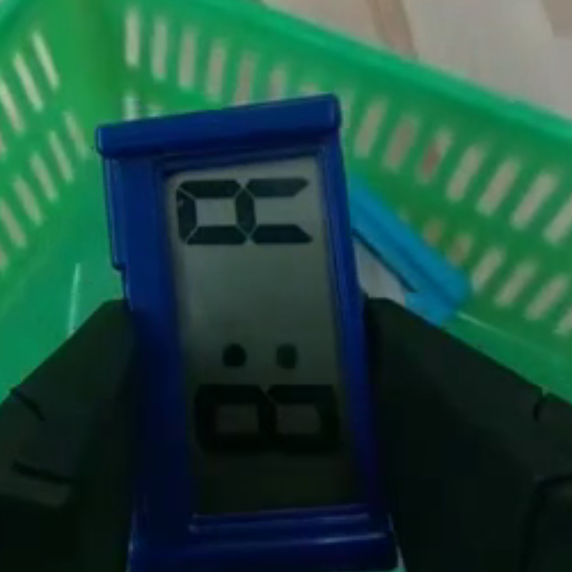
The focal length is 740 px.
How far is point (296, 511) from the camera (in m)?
0.09
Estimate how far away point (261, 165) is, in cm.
9.5
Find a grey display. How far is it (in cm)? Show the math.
Pixel: (250, 337)
Edge pixels: (239, 165), (276, 509)
Span in the image = sqrt((276 - 239)^2 + (509 - 165)^2) = 346 px
Physical span: about 4.3 cm
Distance = focal length * physical span / span in the image = 740 * 4.3 / 346 = 9.2 cm
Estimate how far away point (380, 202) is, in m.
0.15
